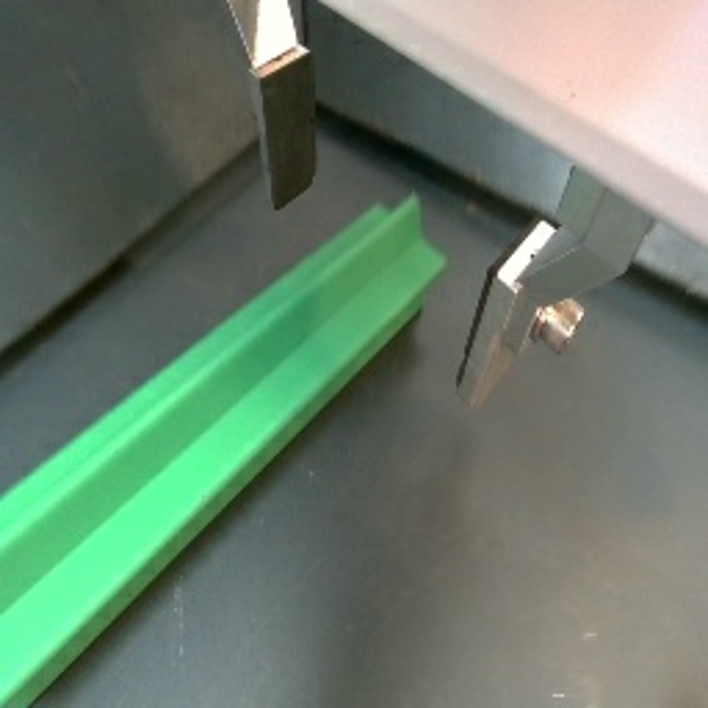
Of the spot at (178, 537) and the spot at (692, 344), the one with the larger depth is the spot at (692, 344).
The z-distance from the camera to the spot at (562, 112) is 6.2 cm.
From the viewpoint of this photo, the spot at (604, 460) is 14.2 cm away.
The straight-line distance between the spot at (178, 537) and the spot at (604, 460) is 13.2 cm.
Along the camera's viewing axis, the spot at (29, 496) is 9.6 cm out.
